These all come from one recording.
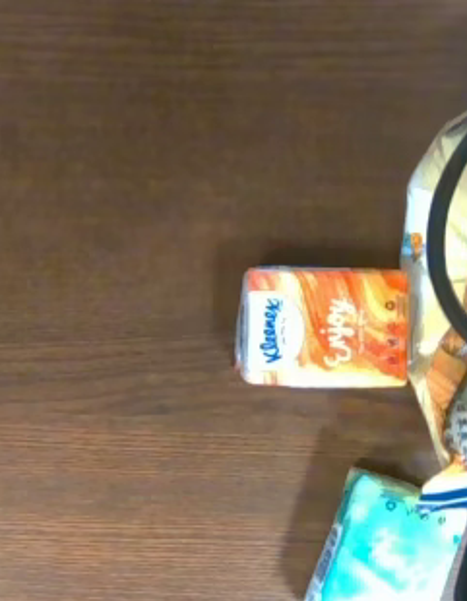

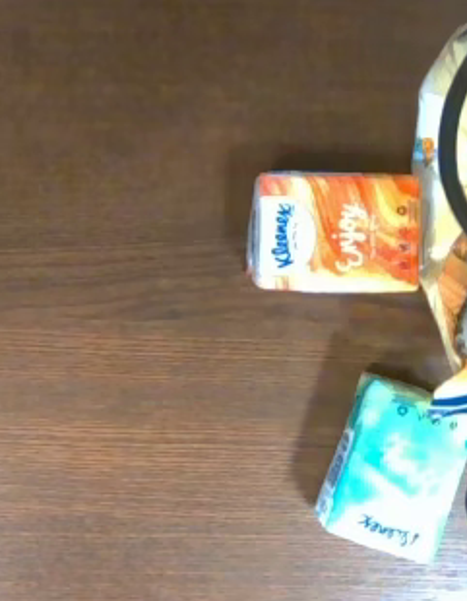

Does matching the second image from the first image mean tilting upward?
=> No.
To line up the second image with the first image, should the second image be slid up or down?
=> Down.
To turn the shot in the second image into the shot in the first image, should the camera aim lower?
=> No.
